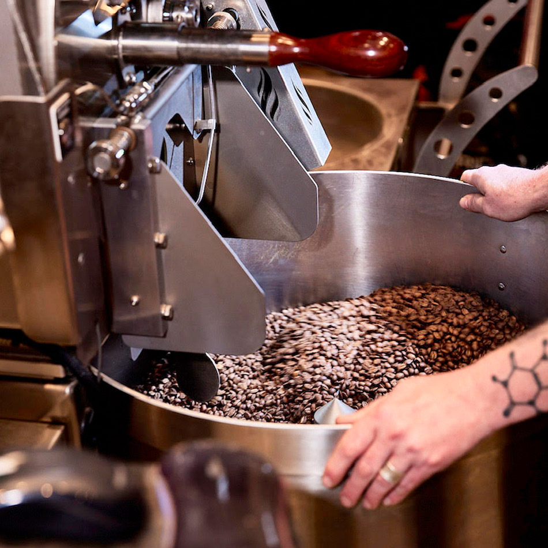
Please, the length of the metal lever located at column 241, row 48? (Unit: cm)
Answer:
~30.0 cm.
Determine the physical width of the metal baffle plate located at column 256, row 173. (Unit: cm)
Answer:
~11.3 cm.
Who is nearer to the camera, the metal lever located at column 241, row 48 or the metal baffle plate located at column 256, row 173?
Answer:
The metal lever.
